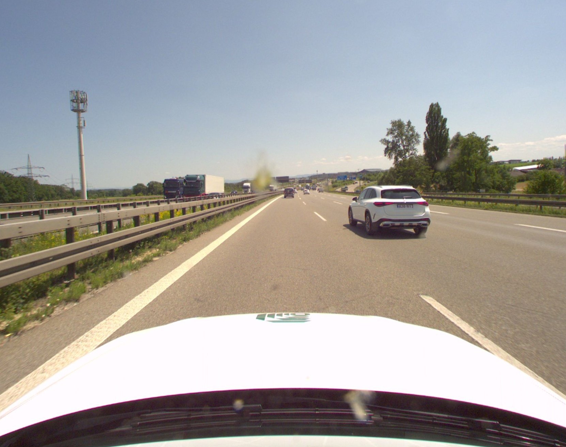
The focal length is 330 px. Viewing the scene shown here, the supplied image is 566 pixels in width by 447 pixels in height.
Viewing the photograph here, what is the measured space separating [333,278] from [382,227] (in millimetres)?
4496

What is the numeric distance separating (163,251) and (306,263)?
357cm

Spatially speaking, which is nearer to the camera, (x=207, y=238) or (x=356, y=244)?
(x=356, y=244)

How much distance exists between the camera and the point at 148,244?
8.81 meters

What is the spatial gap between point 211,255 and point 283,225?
21.6 ft

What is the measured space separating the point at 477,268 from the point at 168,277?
5.75 metres

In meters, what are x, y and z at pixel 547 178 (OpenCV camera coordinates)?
(33.46, -5.74, 41.90)

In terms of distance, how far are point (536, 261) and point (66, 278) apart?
882cm

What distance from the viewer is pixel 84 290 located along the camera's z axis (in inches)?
193

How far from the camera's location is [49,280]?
18.2 feet

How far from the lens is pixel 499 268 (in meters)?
6.33

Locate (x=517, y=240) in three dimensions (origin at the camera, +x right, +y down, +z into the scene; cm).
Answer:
(658, 45, 949)

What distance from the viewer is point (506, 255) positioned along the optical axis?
742 cm

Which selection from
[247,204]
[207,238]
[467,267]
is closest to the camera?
[467,267]

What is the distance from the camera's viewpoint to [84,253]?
18.4 ft

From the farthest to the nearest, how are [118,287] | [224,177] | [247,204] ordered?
[224,177], [247,204], [118,287]

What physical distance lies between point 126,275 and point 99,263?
2.93 ft

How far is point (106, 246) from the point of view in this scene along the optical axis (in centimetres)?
625

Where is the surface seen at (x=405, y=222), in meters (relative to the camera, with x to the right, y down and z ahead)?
(3.28, -0.05, 8.96)

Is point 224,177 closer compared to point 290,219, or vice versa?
point 290,219

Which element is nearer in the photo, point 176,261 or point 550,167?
point 176,261

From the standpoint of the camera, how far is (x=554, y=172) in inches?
1661

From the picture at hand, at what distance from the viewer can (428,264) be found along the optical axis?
6.69m
